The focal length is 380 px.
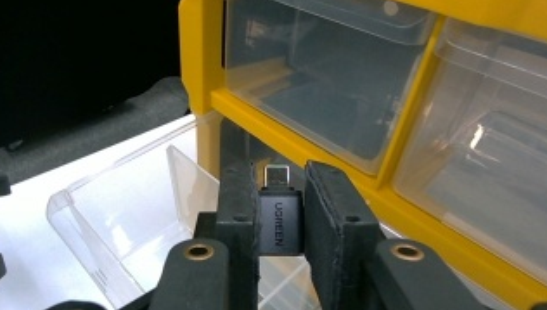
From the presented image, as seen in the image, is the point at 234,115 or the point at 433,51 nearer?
the point at 433,51

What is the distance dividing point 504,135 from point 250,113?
13.0 cm

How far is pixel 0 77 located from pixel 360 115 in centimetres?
134.5

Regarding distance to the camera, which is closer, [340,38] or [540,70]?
[540,70]

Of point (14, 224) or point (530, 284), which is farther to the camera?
point (14, 224)

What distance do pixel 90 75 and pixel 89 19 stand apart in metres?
0.207

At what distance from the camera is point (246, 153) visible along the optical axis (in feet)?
0.949

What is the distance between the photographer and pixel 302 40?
185mm

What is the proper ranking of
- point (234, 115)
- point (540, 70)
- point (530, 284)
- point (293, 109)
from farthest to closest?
point (234, 115) → point (293, 109) → point (530, 284) → point (540, 70)

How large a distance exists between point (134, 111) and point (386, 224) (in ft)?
5.287

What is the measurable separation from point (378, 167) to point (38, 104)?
141.8 centimetres

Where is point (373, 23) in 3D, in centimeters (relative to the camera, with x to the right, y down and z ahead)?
(3.6, -4.8, 14.1)

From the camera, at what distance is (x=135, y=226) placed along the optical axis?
240 mm

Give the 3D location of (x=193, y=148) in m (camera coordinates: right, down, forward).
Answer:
(-0.057, -0.005, 0.262)

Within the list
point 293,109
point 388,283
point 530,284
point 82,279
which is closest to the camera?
point 388,283

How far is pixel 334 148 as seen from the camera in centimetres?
19.5

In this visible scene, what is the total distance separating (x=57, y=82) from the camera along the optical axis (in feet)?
4.211

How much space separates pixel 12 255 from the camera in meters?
0.367

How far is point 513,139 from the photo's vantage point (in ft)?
0.446

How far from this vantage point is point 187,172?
0.227 meters

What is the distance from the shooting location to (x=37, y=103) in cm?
126.8

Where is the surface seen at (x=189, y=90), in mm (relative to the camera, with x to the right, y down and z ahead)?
(-55, -42, 245)

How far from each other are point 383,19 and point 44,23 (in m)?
1.324
